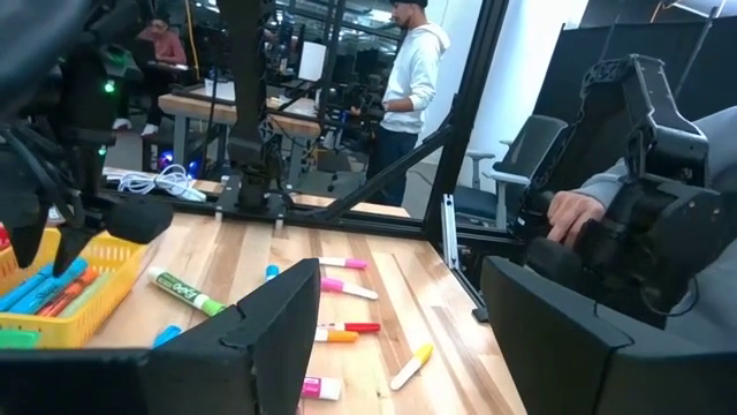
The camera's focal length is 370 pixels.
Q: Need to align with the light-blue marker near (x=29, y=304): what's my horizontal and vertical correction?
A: 32.8 cm left and 14.3 cm down.
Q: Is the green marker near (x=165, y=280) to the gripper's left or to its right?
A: Left.
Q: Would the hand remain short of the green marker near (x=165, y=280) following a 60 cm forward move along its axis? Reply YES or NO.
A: NO.
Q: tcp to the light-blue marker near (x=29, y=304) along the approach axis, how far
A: 19.5 cm.
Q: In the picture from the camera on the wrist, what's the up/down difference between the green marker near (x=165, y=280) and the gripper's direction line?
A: 17.7 cm down.
